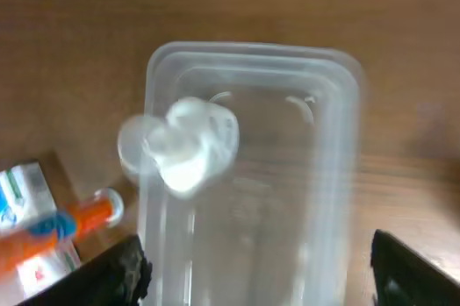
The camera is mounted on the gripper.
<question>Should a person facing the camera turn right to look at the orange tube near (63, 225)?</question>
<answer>Yes</answer>
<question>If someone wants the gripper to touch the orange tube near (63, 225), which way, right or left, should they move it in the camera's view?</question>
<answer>Left</answer>
